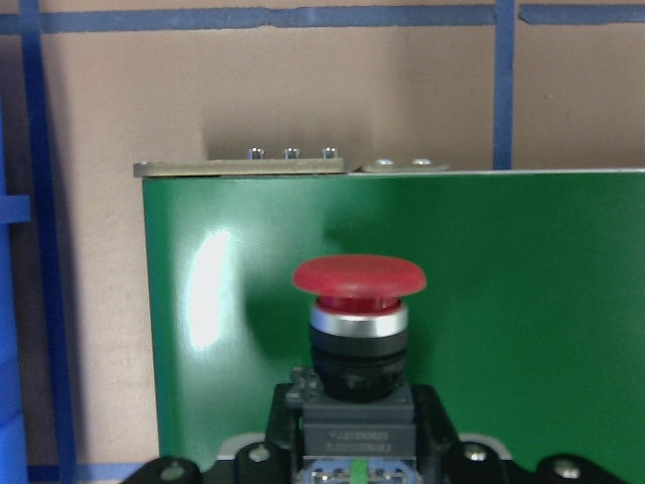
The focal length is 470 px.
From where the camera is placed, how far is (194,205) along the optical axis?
0.17 m

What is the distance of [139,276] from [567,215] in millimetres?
206

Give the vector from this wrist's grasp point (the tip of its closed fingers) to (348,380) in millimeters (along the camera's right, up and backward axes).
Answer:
(-6, 18, 26)

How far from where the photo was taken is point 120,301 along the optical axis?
0.25m

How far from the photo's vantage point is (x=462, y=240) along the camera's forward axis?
178 mm

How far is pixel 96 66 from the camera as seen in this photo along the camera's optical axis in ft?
0.77

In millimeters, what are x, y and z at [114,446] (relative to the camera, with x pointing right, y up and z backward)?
(-118, -114, -259)

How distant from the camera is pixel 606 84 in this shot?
0.24m

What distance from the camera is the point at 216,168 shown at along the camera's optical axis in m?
0.17

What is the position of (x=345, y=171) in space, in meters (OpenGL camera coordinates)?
(0.007, 0.026, -0.174)

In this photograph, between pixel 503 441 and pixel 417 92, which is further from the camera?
pixel 417 92

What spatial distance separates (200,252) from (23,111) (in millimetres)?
142

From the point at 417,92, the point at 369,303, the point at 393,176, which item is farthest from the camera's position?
the point at 417,92

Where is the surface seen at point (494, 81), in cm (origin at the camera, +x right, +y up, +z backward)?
(8.6, 8.2, -23.8)

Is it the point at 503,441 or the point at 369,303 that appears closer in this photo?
the point at 369,303

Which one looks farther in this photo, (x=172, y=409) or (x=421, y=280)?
(x=172, y=409)

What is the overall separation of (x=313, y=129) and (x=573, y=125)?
0.14 meters

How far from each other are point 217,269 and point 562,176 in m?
0.14

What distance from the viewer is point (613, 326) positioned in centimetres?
18.2

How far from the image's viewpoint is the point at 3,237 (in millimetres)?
225

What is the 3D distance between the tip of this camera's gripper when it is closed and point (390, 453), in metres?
0.03

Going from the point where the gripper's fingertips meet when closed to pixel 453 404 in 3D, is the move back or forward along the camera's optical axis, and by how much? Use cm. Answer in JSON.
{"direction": "forward", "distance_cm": 2.5}

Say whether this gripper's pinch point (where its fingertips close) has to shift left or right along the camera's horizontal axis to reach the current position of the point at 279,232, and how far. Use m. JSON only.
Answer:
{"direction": "left", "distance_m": 0.030}

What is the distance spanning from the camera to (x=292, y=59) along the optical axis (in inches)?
9.28

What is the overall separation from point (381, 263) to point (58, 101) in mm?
194

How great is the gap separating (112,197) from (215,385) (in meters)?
0.12

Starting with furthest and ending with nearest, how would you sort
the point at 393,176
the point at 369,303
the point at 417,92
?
the point at 417,92 > the point at 393,176 > the point at 369,303
